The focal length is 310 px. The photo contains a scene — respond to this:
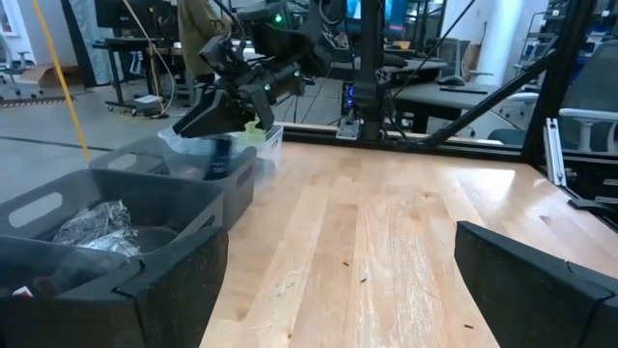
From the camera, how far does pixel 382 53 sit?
67.1 cm

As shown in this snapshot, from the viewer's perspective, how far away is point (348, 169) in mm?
633

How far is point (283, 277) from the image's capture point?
0.346 meters

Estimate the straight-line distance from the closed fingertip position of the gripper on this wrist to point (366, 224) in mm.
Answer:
352

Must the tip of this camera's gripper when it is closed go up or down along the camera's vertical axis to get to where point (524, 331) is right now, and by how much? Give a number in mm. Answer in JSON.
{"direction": "down", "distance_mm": 18}

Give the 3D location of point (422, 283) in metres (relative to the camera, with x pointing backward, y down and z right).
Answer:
(-0.345, 0.117, 0.123)

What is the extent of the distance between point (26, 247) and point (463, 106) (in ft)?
3.516

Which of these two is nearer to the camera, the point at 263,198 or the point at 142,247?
the point at 142,247

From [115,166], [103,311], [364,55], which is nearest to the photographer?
[103,311]

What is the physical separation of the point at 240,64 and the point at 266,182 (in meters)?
0.215

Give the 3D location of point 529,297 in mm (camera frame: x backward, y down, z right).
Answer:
(-73, 28, 52)

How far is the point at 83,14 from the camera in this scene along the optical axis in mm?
4757

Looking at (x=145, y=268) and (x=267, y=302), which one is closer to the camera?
(x=145, y=268)

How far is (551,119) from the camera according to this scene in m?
0.656

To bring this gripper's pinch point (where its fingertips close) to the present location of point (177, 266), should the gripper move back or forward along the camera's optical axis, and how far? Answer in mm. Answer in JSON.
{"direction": "back", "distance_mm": 37}

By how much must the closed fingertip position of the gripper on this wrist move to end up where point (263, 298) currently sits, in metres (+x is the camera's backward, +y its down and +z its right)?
(-0.209, 0.104, -0.060)

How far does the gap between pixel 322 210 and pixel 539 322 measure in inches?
16.26

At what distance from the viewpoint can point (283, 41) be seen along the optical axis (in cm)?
44.5

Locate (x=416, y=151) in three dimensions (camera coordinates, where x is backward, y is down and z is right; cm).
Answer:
(-74.1, -6.2, 24.9)

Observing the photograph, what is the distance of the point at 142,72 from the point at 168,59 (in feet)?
1.607

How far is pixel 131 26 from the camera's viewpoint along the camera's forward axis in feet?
13.493

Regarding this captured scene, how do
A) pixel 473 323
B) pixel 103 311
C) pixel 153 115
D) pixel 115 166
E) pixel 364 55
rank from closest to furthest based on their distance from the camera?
1. pixel 103 311
2. pixel 473 323
3. pixel 115 166
4. pixel 364 55
5. pixel 153 115

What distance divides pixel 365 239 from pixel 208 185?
0.213m

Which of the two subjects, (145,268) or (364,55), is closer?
(145,268)

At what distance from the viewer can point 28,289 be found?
0.276 m

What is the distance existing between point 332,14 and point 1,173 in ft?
11.030

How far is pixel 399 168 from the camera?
648 millimetres
